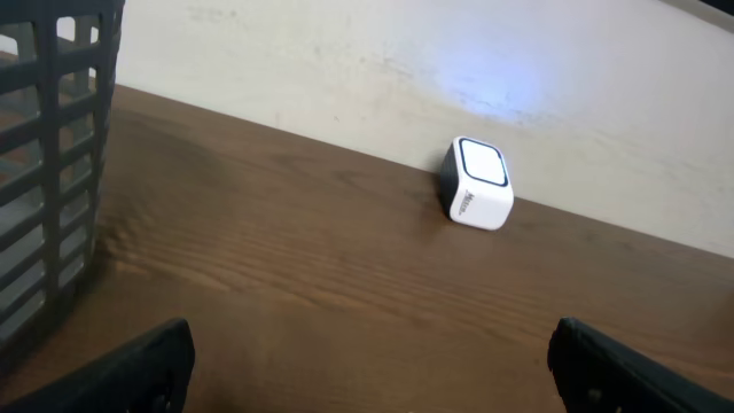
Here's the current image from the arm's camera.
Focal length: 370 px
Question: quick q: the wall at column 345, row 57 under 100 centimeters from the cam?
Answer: Yes.

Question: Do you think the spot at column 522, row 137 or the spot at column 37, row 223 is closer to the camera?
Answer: The spot at column 37, row 223.

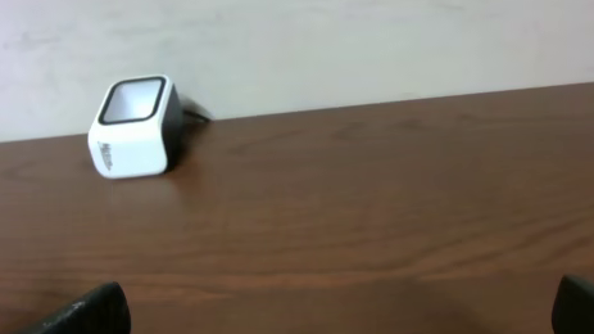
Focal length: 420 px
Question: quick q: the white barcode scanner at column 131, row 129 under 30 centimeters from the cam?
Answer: No.

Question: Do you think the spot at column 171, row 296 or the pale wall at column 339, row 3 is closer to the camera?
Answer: The spot at column 171, row 296.

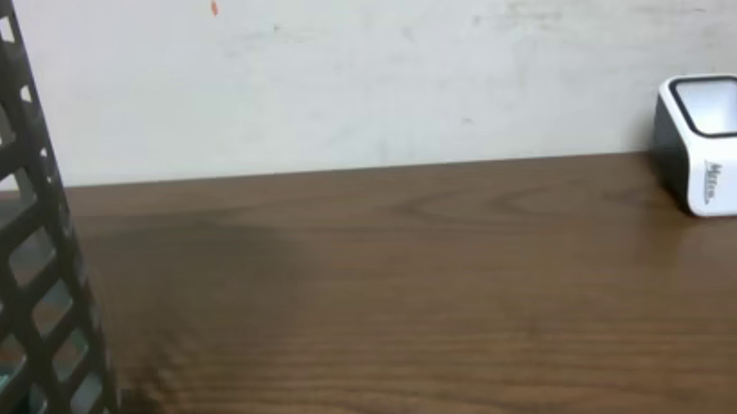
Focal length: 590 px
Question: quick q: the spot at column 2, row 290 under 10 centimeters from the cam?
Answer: No.

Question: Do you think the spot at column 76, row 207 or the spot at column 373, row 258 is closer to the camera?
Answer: The spot at column 373, row 258.

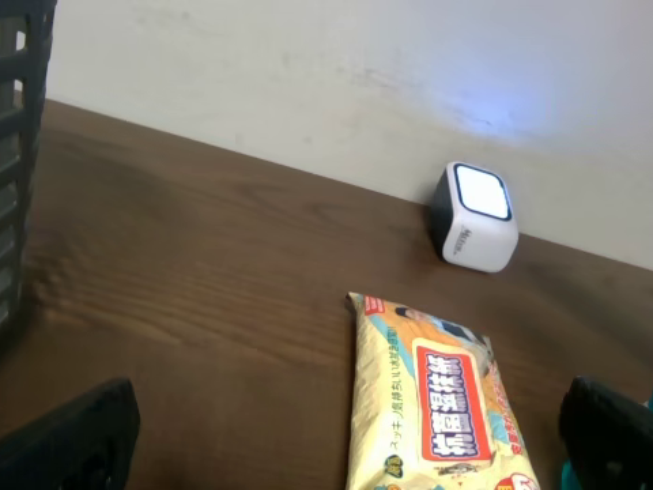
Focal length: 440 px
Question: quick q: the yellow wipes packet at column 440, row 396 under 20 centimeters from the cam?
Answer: No.

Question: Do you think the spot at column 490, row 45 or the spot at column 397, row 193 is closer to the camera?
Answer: The spot at column 490, row 45.

